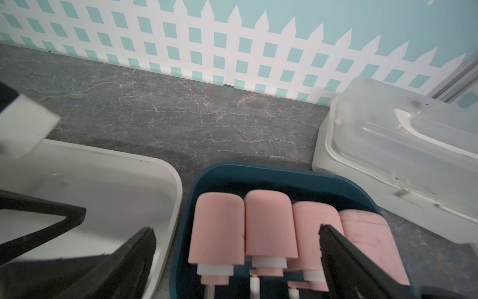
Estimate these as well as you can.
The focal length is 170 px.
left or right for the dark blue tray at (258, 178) From what I can see, right.
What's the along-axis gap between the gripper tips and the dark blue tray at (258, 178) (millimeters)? 139 mm along the approach axis.
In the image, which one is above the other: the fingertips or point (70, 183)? In the image, point (70, 183) is above the fingertips.
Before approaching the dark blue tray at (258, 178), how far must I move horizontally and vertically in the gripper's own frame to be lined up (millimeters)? Go 32 mm right and 64 mm down.
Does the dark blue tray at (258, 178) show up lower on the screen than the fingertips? No.
